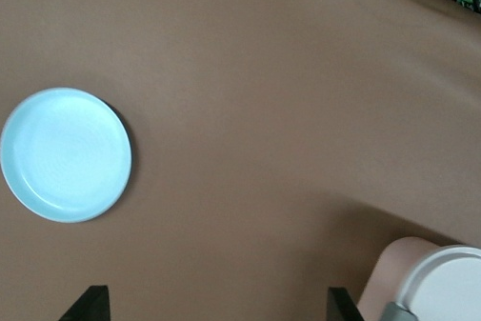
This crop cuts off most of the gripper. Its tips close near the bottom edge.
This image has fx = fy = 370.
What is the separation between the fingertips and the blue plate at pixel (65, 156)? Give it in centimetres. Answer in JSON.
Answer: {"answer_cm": 43.8}
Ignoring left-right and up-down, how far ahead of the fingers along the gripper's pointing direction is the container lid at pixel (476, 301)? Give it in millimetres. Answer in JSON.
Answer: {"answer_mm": 203}
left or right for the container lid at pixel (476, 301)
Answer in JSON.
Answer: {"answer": "right"}
